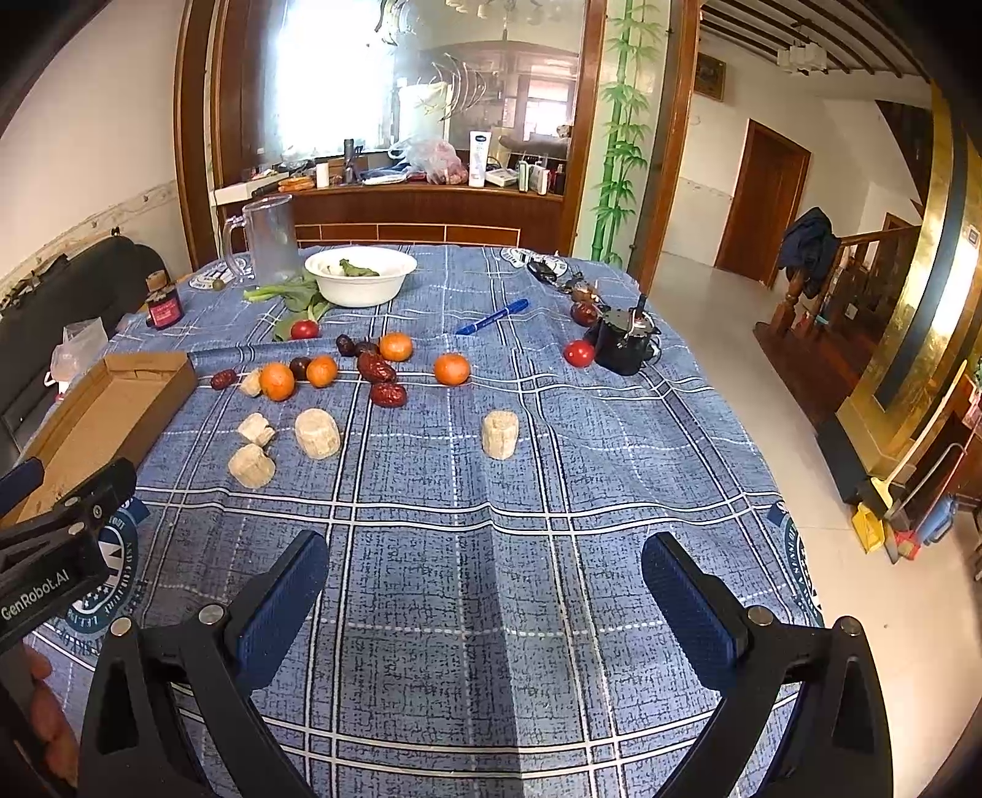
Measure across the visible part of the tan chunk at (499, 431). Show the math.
Real size ≈ 3.8 cm
Edge pixels: (499, 410), (499, 459)
Size in the image = 459 − 410 = 49 px
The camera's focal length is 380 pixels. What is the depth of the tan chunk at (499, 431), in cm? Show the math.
Depth = focal length × real size / size in the image = 380 × 3.8 / 49 = 29.5 cm
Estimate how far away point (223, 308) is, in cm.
46.3
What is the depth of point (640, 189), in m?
0.906
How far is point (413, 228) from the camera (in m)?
0.941
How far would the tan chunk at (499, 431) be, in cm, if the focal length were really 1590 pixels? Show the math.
Depth = focal length × real size / size in the image = 1590 × 3.8 / 49 = 123.3 cm
